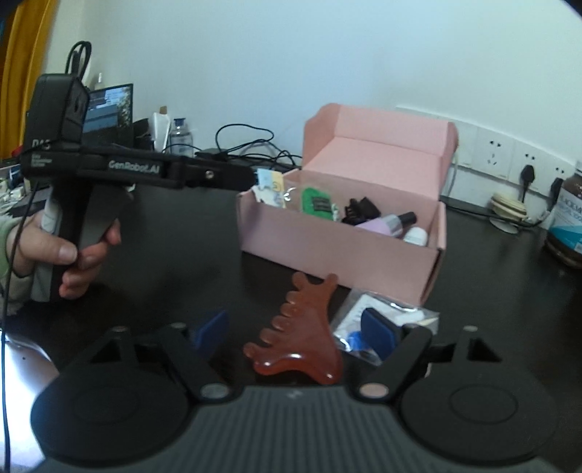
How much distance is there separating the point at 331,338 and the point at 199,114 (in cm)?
73.7

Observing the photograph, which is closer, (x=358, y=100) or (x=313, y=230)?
(x=313, y=230)

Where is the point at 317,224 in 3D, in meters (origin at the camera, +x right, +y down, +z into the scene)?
(0.019, -0.018, 0.208)

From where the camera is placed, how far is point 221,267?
0.794ft

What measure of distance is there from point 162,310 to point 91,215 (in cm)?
9.4

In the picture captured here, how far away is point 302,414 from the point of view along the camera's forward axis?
0.05 m

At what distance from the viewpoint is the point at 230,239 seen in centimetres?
28.6

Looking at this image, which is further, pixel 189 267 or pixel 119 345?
pixel 189 267

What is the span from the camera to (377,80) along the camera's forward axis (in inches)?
17.76

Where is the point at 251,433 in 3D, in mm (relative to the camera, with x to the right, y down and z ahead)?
(-8, 34, 41)

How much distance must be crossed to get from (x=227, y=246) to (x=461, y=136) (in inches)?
18.67

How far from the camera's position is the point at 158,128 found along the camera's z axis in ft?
2.31

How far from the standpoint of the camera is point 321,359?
133mm

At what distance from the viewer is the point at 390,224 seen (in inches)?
9.96

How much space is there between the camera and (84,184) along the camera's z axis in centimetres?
14.8

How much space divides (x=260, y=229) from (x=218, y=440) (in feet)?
0.68

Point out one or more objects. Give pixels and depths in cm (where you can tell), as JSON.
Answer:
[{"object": "clear plastic bag", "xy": [400, 313]}, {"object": "amber toothed comb", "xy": [298, 342], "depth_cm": 14.3}, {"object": "box", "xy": [327, 251], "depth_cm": 21.4}]

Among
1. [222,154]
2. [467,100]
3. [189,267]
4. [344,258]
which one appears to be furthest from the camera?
[222,154]
